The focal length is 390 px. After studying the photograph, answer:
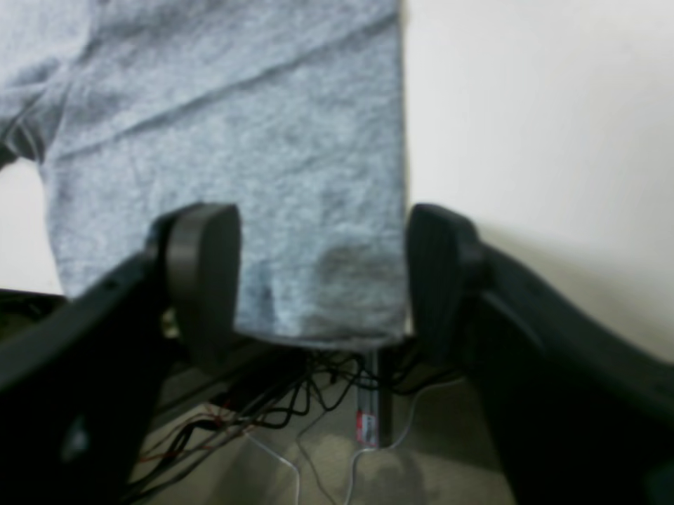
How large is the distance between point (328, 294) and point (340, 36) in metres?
0.088

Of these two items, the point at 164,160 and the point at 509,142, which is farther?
the point at 164,160

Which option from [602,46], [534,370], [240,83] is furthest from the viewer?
[240,83]

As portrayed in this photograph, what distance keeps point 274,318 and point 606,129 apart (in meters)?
0.118

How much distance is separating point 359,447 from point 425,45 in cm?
88.0

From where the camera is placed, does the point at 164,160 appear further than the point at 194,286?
Yes

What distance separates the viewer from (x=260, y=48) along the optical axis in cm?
14.0

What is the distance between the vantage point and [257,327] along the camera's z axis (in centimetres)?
15.1

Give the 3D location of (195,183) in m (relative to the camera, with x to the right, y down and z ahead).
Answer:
(-0.059, -0.029, 0.157)

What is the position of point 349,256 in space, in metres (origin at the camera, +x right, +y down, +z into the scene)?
(0.004, 0.001, 0.134)

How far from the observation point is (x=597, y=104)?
3.99 inches

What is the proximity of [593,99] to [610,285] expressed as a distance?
0.048 metres

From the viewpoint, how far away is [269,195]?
5.66 inches

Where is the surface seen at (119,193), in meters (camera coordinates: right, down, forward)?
(-0.101, -0.027, 0.174)

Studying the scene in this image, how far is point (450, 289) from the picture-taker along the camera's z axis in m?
0.083

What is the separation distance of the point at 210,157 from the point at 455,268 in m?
0.112

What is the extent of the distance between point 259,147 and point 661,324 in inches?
5.22

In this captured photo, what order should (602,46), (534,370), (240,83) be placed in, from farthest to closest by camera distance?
1. (240,83)
2. (602,46)
3. (534,370)

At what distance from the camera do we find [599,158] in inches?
4.01

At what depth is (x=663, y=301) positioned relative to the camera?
0.099 m

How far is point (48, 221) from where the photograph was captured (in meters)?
0.197

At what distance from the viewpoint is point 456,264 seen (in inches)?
3.16

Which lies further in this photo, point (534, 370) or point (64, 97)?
point (64, 97)
